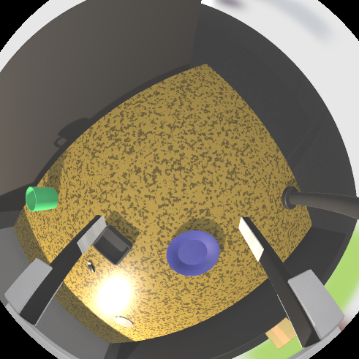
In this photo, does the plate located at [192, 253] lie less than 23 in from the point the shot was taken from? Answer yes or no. yes
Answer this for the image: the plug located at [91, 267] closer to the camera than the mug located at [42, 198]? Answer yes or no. no
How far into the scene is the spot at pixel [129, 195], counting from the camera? Close to 38.3 cm.
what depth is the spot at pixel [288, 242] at Maybe 39.9 cm.
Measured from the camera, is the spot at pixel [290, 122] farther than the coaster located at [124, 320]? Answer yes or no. yes
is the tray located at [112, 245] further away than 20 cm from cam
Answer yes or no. yes
